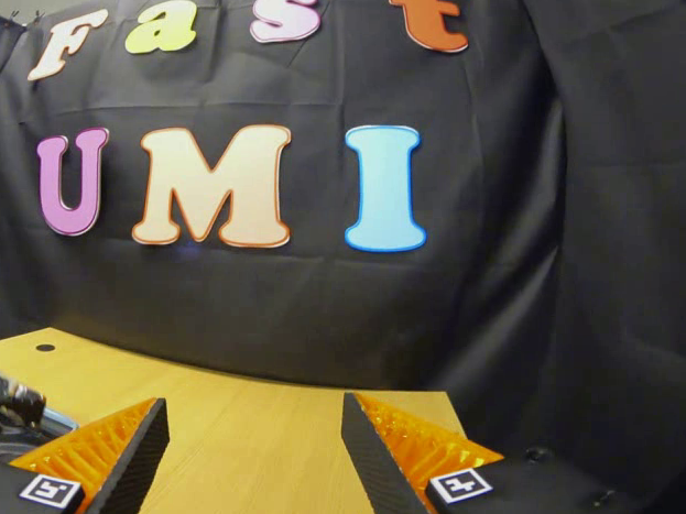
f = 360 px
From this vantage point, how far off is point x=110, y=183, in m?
0.717 meters
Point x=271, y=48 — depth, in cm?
74.8 centimeters
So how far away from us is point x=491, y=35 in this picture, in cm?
73.6 centimeters
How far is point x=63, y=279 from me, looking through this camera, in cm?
73.0 centimeters
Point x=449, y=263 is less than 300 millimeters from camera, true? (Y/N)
N
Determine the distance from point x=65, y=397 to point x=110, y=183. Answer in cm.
59.2 centimeters
